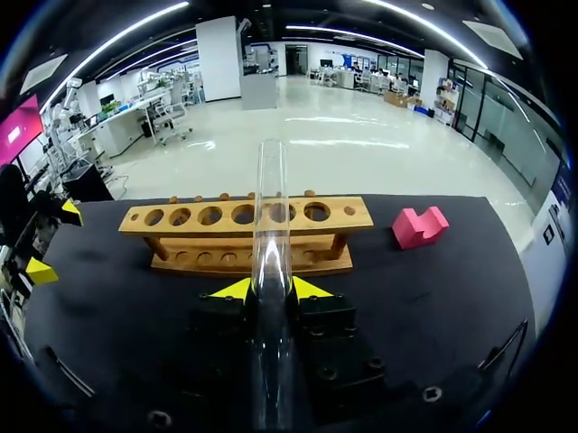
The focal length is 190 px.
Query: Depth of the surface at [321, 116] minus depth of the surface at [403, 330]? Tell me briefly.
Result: 2.74m more distance.
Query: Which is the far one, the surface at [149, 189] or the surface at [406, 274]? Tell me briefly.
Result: The surface at [149, 189] sits farther back.
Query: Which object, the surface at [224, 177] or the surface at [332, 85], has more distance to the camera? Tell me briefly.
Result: The surface at [332, 85] is the more distant one.
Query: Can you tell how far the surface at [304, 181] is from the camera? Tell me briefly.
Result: Around 1.64m.
